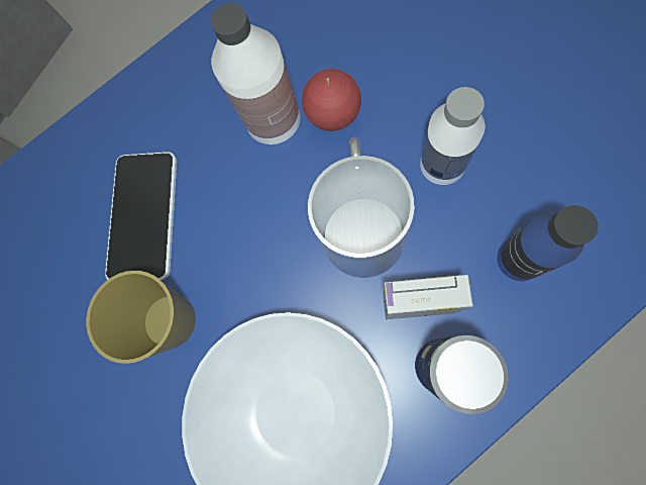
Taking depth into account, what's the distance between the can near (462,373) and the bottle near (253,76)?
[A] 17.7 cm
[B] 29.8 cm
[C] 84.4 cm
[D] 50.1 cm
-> B
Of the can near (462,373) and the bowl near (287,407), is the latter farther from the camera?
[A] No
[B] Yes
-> B
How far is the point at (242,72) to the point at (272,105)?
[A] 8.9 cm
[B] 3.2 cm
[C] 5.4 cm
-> C
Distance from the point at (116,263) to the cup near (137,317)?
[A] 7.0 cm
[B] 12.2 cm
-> A
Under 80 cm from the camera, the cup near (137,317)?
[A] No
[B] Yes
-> B
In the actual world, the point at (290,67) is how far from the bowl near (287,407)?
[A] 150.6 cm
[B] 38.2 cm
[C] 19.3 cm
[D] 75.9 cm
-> B
